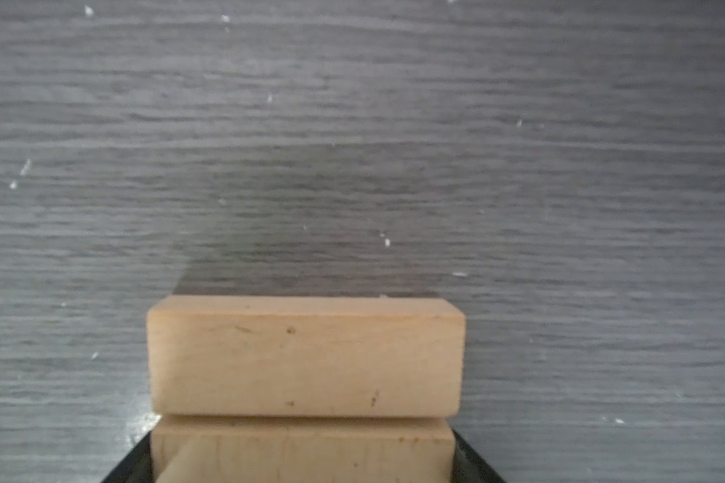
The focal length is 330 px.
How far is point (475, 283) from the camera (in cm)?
8.9
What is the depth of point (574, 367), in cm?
9.2
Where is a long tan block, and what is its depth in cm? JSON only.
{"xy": [302, 471], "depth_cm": 7.4}
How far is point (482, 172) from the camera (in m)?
0.08
